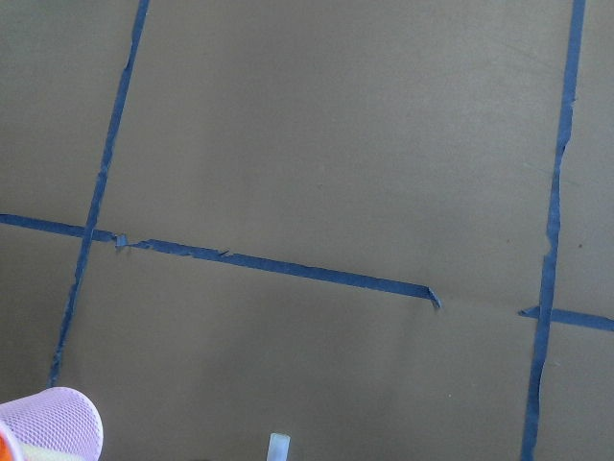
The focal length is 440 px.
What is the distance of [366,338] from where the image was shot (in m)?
0.364

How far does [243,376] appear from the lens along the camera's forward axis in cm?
37.1

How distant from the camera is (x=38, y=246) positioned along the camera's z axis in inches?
16.28

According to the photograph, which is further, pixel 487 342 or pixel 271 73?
pixel 271 73

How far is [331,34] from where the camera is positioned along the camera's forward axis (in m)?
0.409

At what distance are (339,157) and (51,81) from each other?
299mm

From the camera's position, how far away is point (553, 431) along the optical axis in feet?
1.103

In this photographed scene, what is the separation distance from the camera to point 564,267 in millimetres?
353

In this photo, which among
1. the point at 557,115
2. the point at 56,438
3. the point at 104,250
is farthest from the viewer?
the point at 104,250

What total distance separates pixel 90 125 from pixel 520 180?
39.4 centimetres

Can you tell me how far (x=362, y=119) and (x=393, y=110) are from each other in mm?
29

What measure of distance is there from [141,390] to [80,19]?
36.7cm

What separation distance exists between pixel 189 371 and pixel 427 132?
28.9 cm

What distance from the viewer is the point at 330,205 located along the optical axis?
0.385 metres

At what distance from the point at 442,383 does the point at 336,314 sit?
0.099 meters

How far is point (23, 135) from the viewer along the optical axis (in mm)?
434

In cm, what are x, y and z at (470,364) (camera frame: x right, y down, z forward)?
(12.8, 10.7, 35.1)

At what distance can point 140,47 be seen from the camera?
0.433 m

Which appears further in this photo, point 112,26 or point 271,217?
point 112,26

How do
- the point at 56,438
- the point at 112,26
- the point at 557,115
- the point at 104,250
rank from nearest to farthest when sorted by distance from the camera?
the point at 56,438 → the point at 557,115 → the point at 104,250 → the point at 112,26

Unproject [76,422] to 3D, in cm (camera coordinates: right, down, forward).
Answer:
(-18.6, 15.5, 35.6)

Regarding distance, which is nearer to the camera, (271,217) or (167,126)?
(271,217)

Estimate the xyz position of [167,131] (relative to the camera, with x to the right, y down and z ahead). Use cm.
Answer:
(-13.2, -9.2, 41.5)
